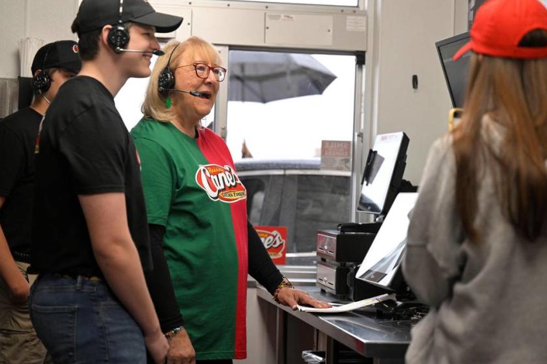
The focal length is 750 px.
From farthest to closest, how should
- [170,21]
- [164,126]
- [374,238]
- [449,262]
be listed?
[374,238] > [164,126] > [170,21] > [449,262]

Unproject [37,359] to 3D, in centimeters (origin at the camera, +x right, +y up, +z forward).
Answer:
(-81, -61, 256)

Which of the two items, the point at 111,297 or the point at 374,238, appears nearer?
the point at 111,297

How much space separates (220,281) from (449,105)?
208 centimetres

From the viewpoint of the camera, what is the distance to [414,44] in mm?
3727

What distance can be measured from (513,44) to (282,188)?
102 inches

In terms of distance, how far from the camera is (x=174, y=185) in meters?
1.94

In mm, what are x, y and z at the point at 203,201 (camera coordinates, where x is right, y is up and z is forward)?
(-185, -52, 1970)

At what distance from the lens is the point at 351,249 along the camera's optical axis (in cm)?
269

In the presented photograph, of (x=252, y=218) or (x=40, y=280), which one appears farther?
(x=252, y=218)

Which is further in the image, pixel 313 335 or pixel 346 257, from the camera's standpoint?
pixel 313 335

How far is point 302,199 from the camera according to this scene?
380 centimetres

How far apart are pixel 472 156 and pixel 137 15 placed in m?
0.78

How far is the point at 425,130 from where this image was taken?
3719 millimetres

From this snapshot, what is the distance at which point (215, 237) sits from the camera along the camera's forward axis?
1.99m

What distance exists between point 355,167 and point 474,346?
2.58 metres

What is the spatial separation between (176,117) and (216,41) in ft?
5.27

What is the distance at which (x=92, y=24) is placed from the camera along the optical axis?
1.55 m

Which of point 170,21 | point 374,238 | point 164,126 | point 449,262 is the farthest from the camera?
point 374,238

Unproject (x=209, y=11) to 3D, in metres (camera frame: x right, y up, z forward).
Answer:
(-0.31, 0.83, 3.63)

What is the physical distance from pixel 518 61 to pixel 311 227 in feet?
8.54

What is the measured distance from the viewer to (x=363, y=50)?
3720mm

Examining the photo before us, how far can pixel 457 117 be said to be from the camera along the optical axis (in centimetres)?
226
